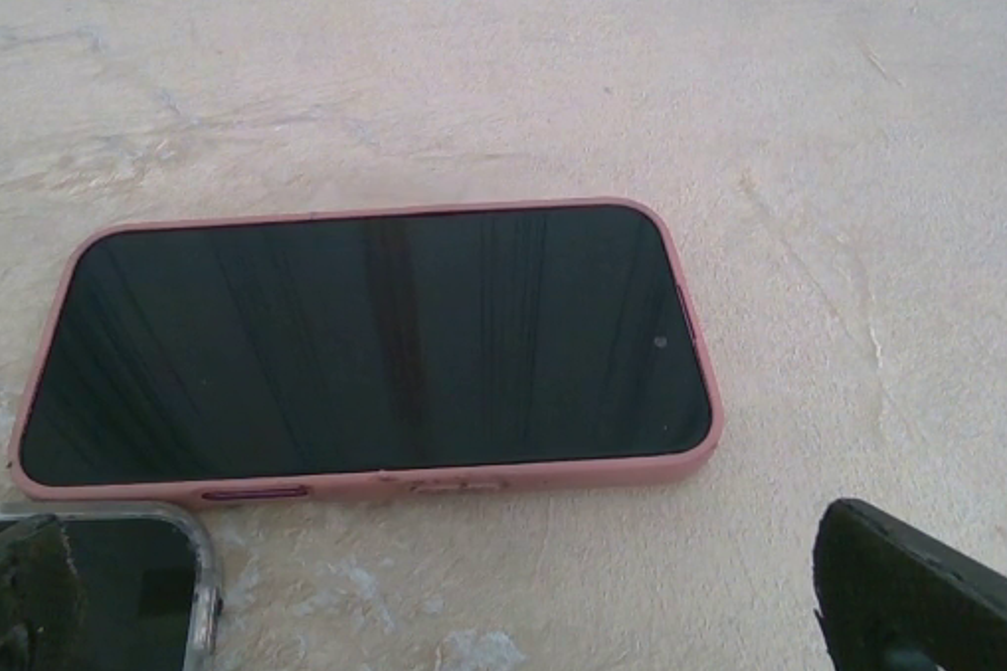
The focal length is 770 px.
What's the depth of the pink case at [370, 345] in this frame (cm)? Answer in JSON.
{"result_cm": 17.3}
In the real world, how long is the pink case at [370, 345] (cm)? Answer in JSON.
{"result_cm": 14.9}
